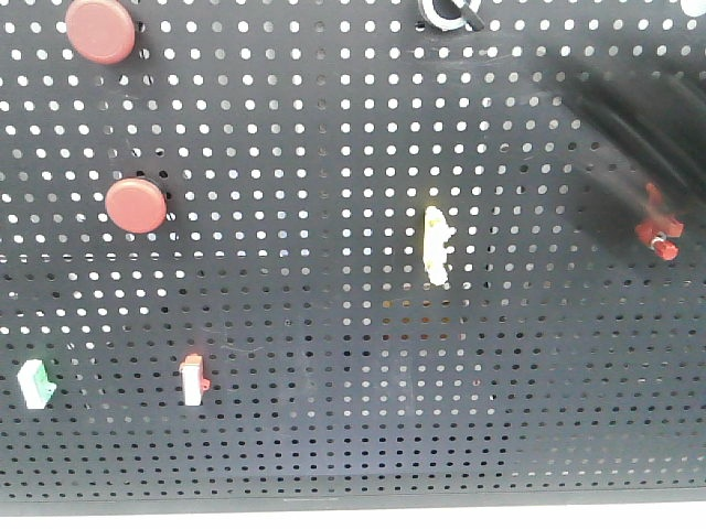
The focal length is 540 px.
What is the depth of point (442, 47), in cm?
35.0
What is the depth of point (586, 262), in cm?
42.5
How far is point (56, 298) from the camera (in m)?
0.418
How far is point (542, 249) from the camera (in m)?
0.417
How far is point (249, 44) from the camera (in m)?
0.344
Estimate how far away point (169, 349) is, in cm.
44.5
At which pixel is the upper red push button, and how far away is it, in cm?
(102, 31), 31.7 cm
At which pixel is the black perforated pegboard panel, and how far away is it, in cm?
(254, 252), 40.8 cm
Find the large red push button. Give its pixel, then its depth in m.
(136, 205), 0.364 m
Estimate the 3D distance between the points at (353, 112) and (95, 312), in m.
0.254
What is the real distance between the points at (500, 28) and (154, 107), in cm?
23.1
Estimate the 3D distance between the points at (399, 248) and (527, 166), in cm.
10.9
